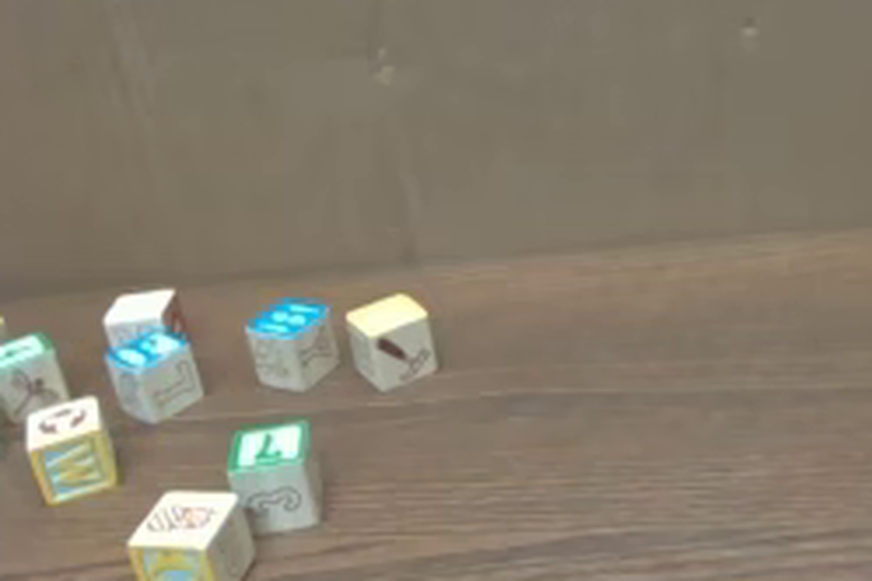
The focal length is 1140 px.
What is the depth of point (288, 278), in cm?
67.0
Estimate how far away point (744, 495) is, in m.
0.418
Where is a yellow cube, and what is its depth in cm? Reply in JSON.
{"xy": [68, 439], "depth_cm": 47.0}
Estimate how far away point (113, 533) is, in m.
0.454
